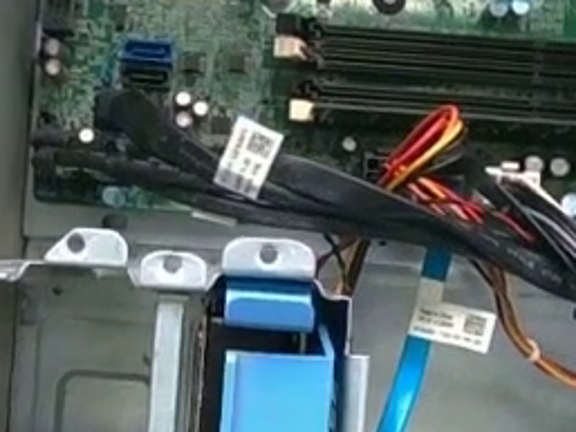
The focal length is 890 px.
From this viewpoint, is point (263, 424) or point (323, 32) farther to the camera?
point (323, 32)

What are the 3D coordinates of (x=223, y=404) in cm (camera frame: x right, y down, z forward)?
(-1.3, 3.6, 16.9)

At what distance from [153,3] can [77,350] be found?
0.126 metres

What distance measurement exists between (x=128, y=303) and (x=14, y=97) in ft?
0.276

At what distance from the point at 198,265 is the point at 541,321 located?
197 millimetres

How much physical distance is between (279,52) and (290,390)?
15.3cm

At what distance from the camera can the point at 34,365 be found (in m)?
0.316

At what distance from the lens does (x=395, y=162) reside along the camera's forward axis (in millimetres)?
265

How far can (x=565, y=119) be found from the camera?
1.012 ft

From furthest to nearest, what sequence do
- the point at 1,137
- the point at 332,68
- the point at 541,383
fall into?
the point at 541,383, the point at 332,68, the point at 1,137

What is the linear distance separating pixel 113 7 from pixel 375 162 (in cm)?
10.5

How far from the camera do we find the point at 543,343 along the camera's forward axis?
1.073ft

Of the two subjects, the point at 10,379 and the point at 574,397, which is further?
the point at 574,397

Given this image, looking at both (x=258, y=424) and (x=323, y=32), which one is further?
(x=323, y=32)

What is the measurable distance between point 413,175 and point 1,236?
0.128 m

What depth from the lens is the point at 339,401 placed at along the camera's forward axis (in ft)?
0.589

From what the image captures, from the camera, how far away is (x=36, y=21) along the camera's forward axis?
0.983 ft

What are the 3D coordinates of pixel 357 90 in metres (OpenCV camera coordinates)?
(0.023, -0.043, 0.308)

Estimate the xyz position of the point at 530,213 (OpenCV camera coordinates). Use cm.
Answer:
(7.2, -0.1, 26.9)

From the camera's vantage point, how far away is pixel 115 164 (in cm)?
25.6

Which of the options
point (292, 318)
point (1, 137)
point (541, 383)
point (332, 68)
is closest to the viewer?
point (292, 318)

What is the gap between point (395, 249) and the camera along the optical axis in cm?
32.5

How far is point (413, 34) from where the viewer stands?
1.018ft
